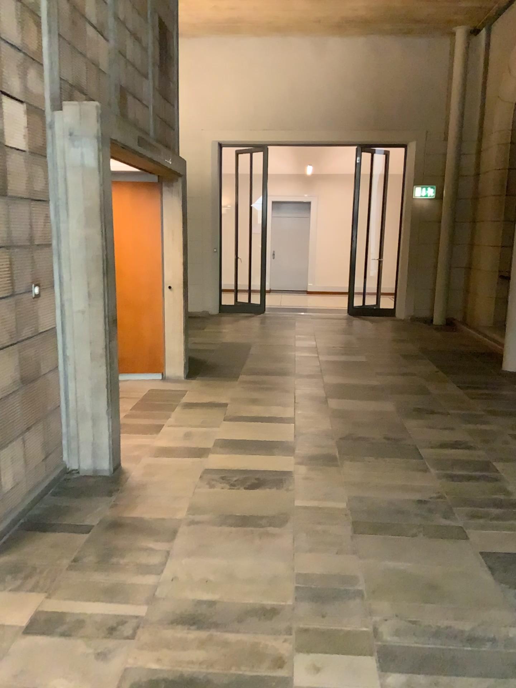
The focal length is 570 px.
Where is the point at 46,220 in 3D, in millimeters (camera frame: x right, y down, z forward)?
(-1226, -673, 3320)

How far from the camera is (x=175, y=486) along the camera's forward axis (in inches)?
137

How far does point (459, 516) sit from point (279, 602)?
1270 mm

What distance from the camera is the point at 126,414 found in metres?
4.77

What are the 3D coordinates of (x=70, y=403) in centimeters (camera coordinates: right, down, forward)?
(-118, 42, 362)

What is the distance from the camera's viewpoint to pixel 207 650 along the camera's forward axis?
6.96 ft

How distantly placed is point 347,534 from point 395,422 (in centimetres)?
190

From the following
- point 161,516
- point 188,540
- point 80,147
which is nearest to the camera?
point 188,540

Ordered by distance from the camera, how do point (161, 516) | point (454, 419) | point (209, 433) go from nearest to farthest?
point (161, 516) → point (209, 433) → point (454, 419)

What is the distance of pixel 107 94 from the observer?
4238 mm

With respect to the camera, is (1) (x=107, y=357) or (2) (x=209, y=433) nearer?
(1) (x=107, y=357)

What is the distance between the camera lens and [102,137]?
341 cm

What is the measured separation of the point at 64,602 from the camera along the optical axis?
7.84 feet

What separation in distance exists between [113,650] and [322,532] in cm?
123

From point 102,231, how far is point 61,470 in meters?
1.53

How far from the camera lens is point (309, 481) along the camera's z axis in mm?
3574

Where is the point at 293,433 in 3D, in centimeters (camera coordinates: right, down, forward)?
(28, 74, 440)

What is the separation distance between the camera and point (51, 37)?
3293 mm

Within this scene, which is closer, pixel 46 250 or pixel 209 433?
pixel 46 250

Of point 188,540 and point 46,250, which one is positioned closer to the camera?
point 188,540

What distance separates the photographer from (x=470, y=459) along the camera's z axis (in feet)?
12.9

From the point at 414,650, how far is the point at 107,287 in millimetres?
2489

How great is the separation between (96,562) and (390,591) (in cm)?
134
